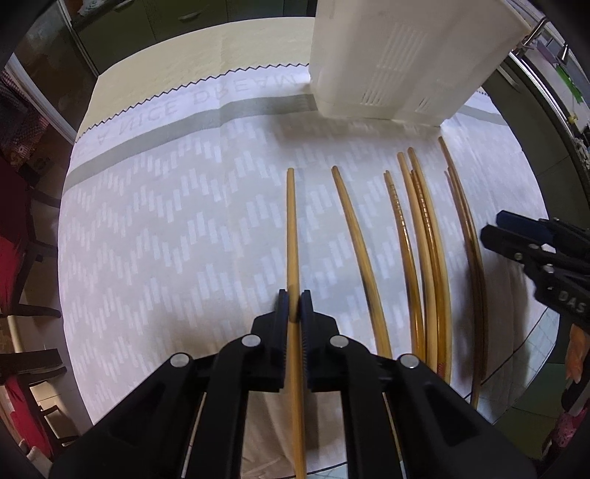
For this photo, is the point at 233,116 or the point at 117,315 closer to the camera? point at 117,315
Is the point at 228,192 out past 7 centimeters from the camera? Yes.
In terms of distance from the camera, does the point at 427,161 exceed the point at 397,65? Yes.
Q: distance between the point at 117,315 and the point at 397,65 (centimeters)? 25.3
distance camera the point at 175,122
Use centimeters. 15.3
